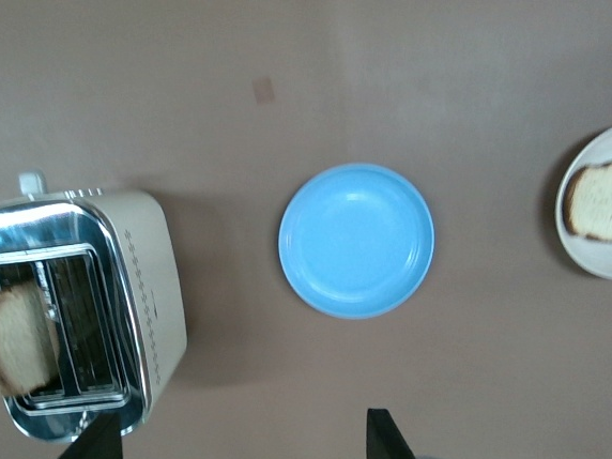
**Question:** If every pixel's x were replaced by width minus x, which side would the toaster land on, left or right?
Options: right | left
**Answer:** right

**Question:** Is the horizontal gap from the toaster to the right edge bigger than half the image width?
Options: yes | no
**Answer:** yes

